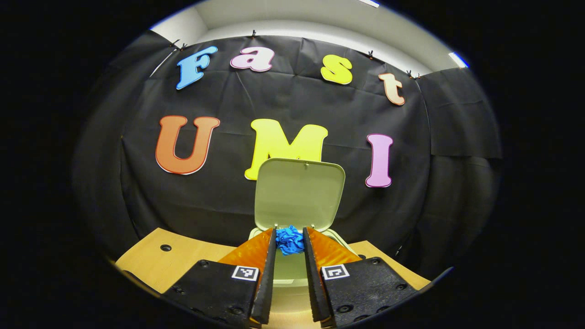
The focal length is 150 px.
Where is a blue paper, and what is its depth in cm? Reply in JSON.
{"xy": [289, 238], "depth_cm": 12.1}
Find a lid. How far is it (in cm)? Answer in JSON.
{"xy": [299, 184], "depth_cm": 28.1}
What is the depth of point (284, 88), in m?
0.594
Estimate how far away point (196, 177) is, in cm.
51.0
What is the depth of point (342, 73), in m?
0.587
